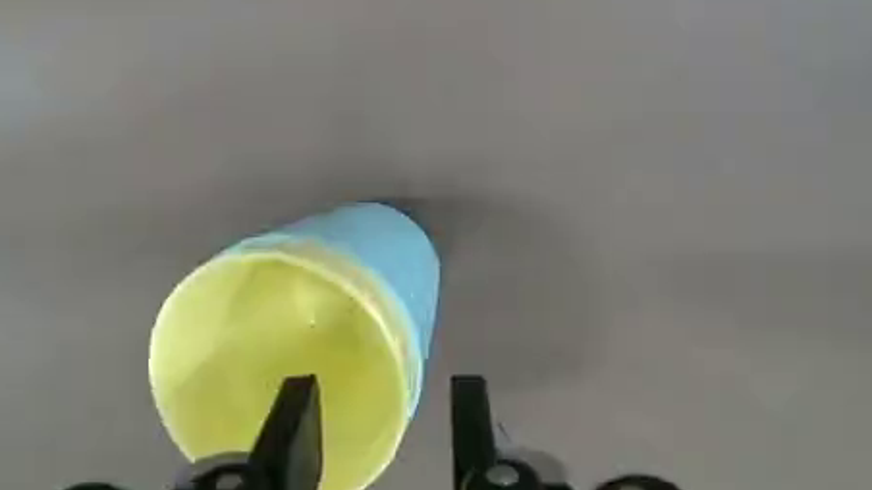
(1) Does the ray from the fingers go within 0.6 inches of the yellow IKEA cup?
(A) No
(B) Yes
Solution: A
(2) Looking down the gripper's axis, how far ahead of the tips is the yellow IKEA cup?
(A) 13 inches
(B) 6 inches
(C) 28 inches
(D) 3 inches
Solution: D
